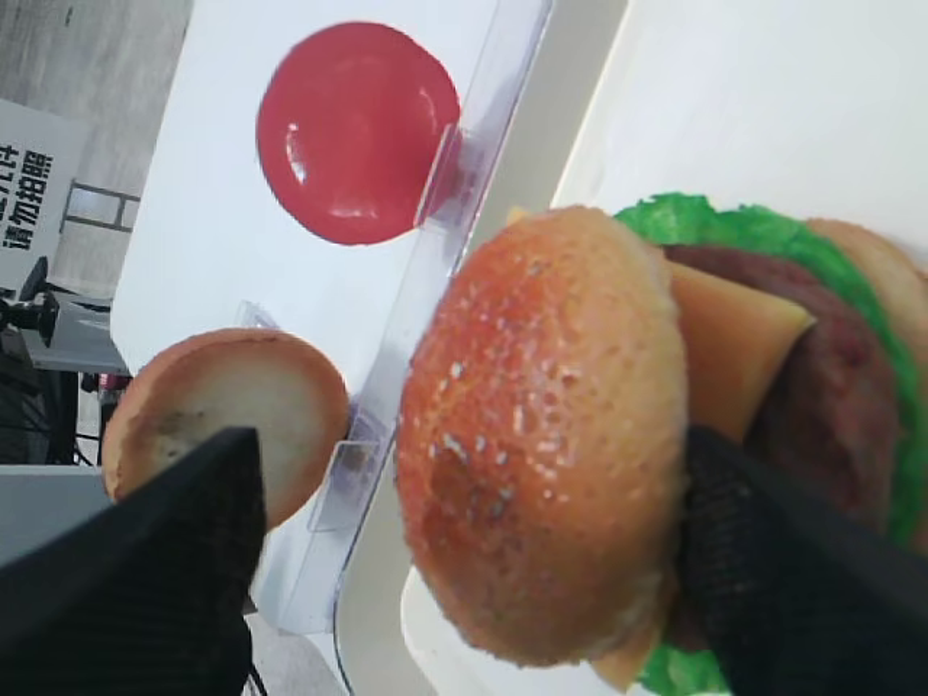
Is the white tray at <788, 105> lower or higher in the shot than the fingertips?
In the shot, the white tray at <788, 105> appears higher than the fingertips.

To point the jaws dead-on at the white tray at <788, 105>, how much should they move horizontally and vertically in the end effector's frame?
The alignment correction needed for the white tray at <788, 105> in the gripper frame is 88 millimetres right and 53 millimetres up.

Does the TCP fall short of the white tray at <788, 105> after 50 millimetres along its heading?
Yes.

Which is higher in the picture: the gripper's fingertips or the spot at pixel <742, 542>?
The gripper's fingertips are higher in the picture.

